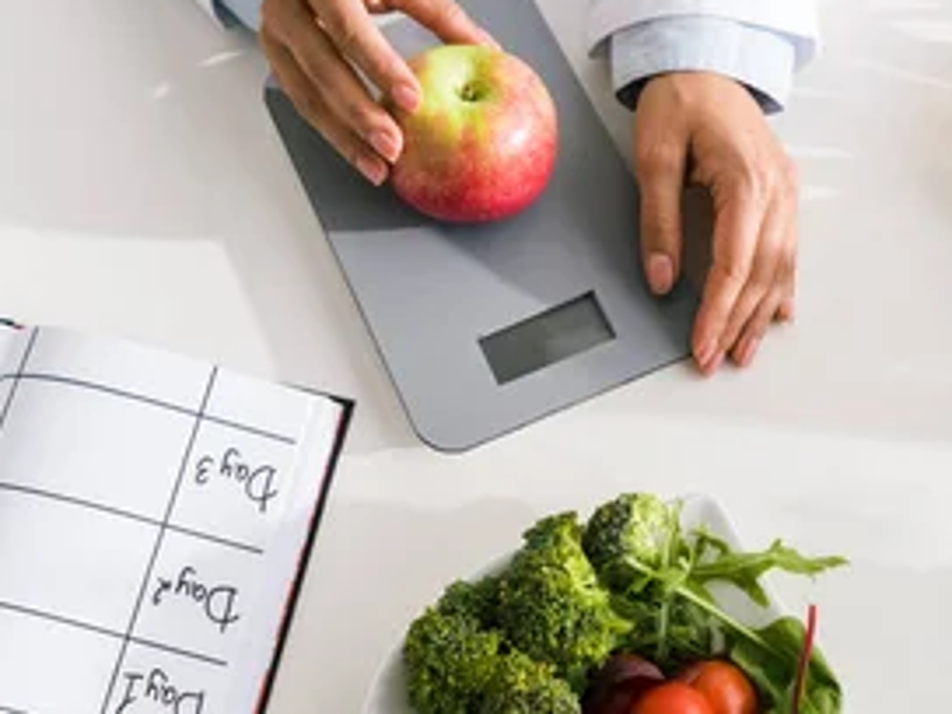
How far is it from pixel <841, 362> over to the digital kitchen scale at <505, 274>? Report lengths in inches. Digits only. 6.4
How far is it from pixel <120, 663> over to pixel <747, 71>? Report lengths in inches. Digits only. 16.2
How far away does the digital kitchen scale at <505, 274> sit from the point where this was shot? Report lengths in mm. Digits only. 1012
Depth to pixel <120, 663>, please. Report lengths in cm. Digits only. 92.9
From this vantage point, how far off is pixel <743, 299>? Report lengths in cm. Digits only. 99.6
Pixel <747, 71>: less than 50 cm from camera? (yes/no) No
